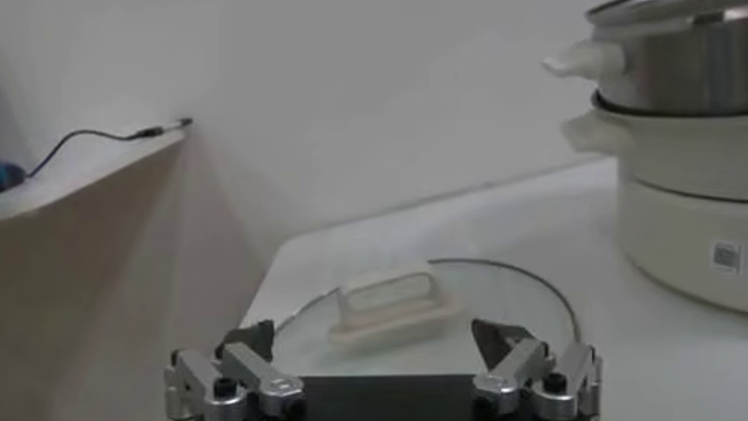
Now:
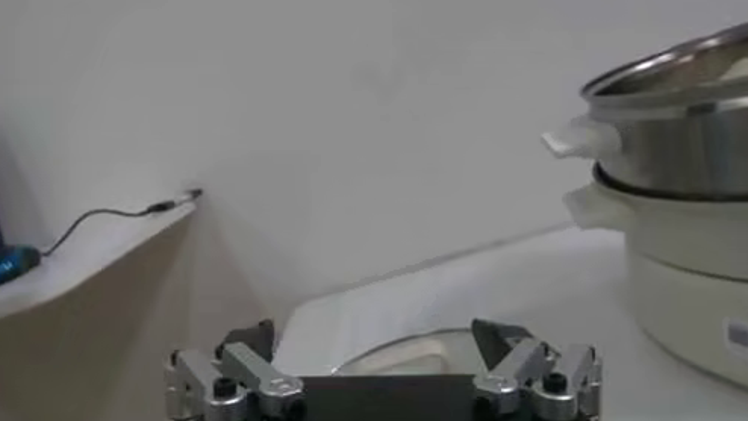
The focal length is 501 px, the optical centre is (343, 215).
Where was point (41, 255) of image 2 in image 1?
[25, 175]
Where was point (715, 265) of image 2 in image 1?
[707, 186]
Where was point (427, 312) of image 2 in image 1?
[415, 246]
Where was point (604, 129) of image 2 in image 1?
[608, 48]
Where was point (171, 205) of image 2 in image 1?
[160, 131]
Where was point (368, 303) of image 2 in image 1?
[357, 238]
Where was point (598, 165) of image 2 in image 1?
[598, 94]
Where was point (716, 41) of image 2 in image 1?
out of view
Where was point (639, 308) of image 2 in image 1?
[626, 237]
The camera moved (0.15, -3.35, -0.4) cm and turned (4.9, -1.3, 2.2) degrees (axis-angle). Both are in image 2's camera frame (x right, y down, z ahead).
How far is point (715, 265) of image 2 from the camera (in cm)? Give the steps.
Same point in image 1: (707, 186)
Lens distortion: small
Corrected for the turn = (707, 186) rotated by (-4.9, 1.3, -2.2) degrees = (723, 214)
Shift in y = 214 - 265 = -51 px
Pixels from centre = 214 - 215 = -1 px
Depth = (focal length × move down - pixels from centre × move ahead) / shift = (501 × (-3.35) - (-1) × (-0.4)) / (-51) = (-1678.35 - 0.4) / (-51) = -1678.75 / (-51) = 32.9 cm
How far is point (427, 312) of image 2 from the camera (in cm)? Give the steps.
Same point in image 1: (415, 246)
Lens distortion: small
Corrected for the turn = (415, 246) rotated by (-4.9, 1.3, -2.2) degrees = (429, 286)
Shift in y = 286 - 312 = -26 px
Pixels from centre = 286 - 215 = 71 px
Depth = (focal length × move down - pixels from centre × move ahead) / shift = (501 × (-3.35) - 71 × (-0.4)) / (-26) = (-1678.35 - (-28.4)) / (-26) = -1649.95 / (-26) = 63.5 cm
